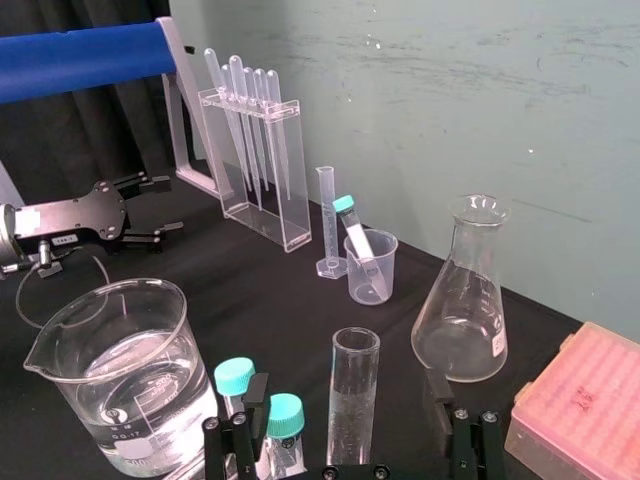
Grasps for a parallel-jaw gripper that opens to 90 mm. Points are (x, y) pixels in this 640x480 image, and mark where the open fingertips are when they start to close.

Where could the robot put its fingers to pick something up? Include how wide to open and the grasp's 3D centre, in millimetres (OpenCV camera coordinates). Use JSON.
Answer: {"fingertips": [[329, 222], [401, 241]], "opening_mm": 85, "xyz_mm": [41, -16, 411]}

